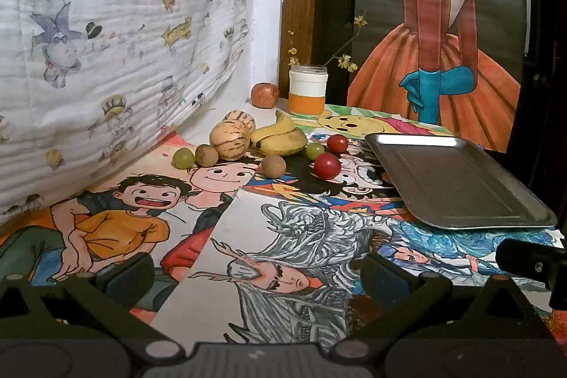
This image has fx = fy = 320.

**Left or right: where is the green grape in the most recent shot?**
left

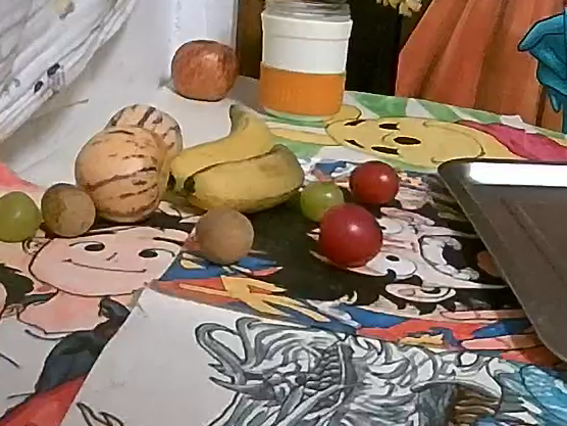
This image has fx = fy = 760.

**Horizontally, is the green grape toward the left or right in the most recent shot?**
left

